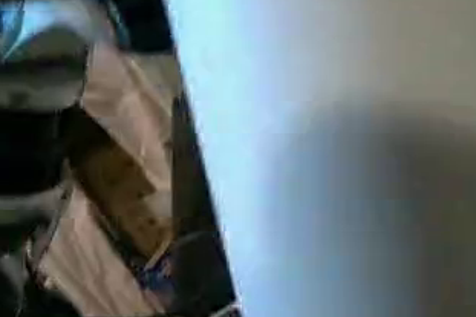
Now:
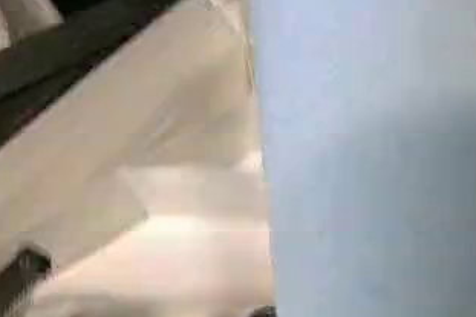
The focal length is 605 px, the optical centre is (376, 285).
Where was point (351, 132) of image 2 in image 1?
moved
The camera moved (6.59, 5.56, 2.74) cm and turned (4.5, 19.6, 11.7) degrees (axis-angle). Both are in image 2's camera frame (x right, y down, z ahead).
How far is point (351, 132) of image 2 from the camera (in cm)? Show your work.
In image 1: it moved, so can't triangulate
Depth by eye ≈ 4.9 cm
